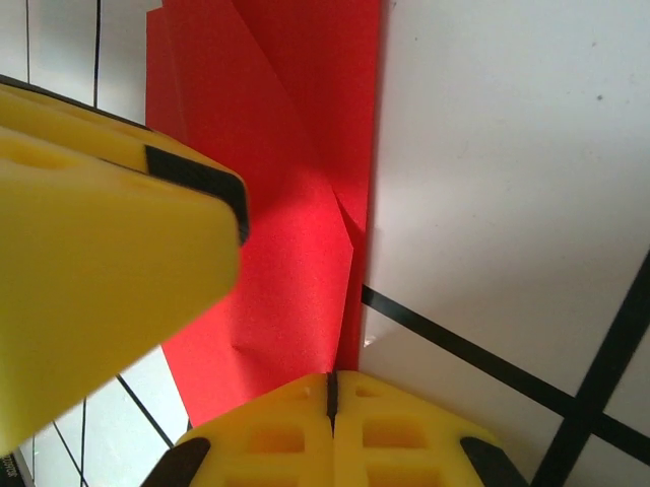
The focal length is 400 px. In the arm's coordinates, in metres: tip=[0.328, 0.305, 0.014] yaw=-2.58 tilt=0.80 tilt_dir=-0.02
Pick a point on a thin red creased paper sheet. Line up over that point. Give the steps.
Thin red creased paper sheet: pixel (262, 83)
Where the gripper would land: (342, 391)
Offset right in the picture ≈ -0.018 m
Offset up in the picture ≈ 0.075 m
Picture right, in the arm's axes = (cos(yaw), sin(yaw)) = (cos(-2.58), sin(-2.58)) = (-0.846, -0.533)
Picture up, in the arm's axes = (-sin(yaw), cos(yaw)) = (0.533, -0.846)
Move = offset right × picture right + offset up × picture up = -0.018 × (-0.846, -0.533) + 0.075 × (0.533, -0.846) = (0.055, -0.054) m
Goal = tip + move = (0.328, 0.305) + (0.055, -0.054) = (0.383, 0.251) m
Length of the move = √(0.055² + (-0.054)²) = 0.077 m
Lined up before moving (within 0.02 m)? 0.077 ≥ 0.02, so no
